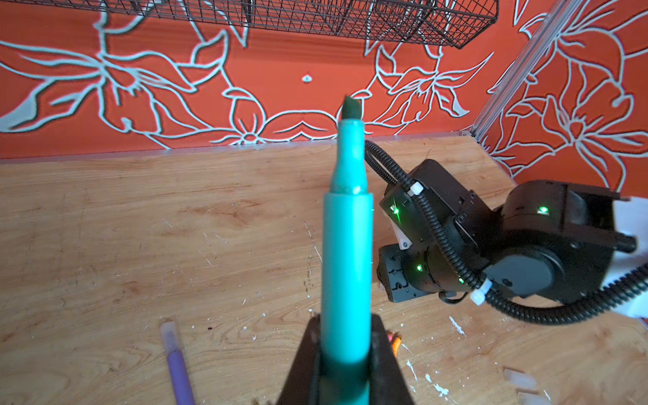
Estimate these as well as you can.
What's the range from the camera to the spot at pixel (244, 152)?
I'd say 0.546 m.
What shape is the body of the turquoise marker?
A long cylinder
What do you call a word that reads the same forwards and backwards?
A palindrome
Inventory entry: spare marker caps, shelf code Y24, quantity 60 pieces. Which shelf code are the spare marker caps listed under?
The spare marker caps are listed under shelf code Y24.
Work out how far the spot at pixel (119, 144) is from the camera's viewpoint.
I'd say 0.502 m.
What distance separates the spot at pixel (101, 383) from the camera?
That's 0.307 m.
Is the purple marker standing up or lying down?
The purple marker is lying down on the table.
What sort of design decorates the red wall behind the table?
The red wall is decorated with pale outlines of flowers and leaves.
